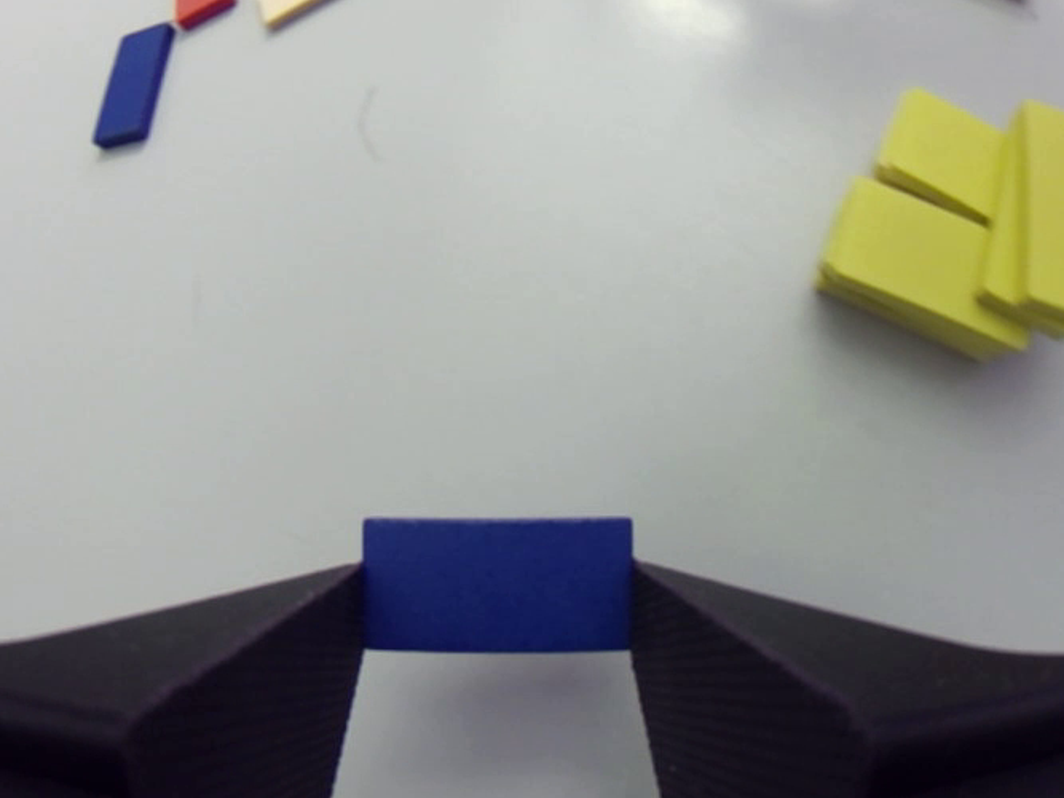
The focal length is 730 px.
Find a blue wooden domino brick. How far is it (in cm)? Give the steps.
Location: (484, 584)
Edges: (497, 521), (497, 651)
Span in the image = 651 - 521 = 130 px
True span ≈ 2.7 cm
Depth = focal length · true span / span in the image = 730 · 2.7 / 130 = 15.2 cm
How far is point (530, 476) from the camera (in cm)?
15.1
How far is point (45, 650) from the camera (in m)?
0.062
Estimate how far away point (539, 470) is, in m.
0.151
